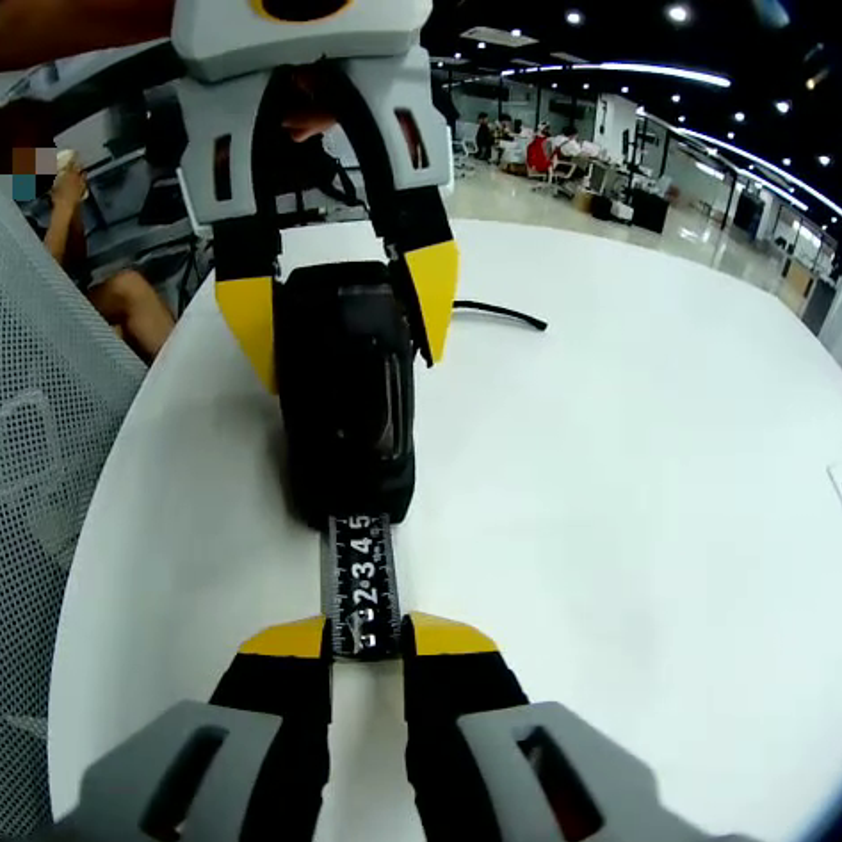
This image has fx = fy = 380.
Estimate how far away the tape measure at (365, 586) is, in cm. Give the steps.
Actual size ≈ 2.4 cm
Endpoints: (325, 591), (396, 583)
Size in pixels = √((396 - 325)² + (591 - 583)²) = 71 px
Distance = focal length · actual size / size in pixels = 380 · 2.4 / 71 = 12.8 cm
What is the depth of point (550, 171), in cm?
324.8
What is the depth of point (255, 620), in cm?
12.6
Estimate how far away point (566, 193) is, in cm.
318.9
